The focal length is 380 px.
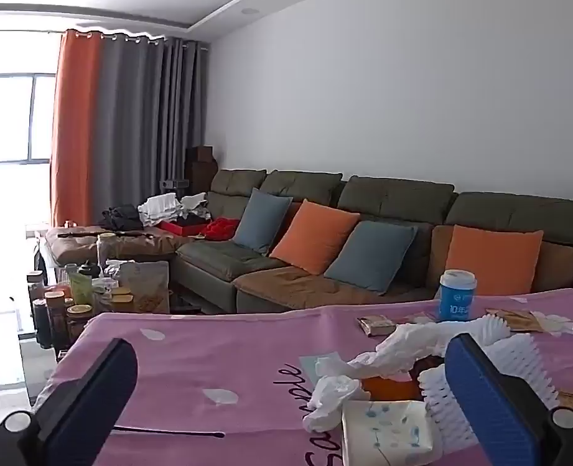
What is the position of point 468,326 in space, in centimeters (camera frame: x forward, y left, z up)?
(32.9, -17.5, -9.0)

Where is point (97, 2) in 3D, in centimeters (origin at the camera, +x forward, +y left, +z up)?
(259.8, 166.2, 202.8)

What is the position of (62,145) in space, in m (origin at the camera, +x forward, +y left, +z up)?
(3.148, 2.158, 0.843)

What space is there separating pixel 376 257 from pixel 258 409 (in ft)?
4.953

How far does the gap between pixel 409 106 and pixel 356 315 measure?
6.179ft

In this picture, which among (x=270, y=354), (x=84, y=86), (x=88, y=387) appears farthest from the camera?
(x=84, y=86)

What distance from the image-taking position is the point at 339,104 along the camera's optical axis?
8.258ft

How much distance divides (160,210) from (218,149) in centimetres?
109.0

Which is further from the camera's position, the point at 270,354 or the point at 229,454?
the point at 270,354

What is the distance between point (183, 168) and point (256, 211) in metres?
1.740

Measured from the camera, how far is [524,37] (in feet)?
4.887

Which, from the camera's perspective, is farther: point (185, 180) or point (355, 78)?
point (185, 180)

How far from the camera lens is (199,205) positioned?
3.217 meters

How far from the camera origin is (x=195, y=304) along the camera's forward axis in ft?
7.535

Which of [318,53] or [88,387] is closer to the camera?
[88,387]

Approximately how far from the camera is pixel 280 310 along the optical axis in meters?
1.596

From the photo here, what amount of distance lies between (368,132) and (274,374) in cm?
218.3

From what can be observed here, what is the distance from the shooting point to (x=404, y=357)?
11.80 inches

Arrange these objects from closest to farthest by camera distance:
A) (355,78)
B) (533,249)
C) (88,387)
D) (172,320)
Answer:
(88,387)
(172,320)
(533,249)
(355,78)

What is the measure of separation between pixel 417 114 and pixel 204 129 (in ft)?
8.537

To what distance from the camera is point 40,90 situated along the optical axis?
3258 mm

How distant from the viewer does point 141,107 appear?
357.1 cm

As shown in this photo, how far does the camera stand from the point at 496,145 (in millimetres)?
1704
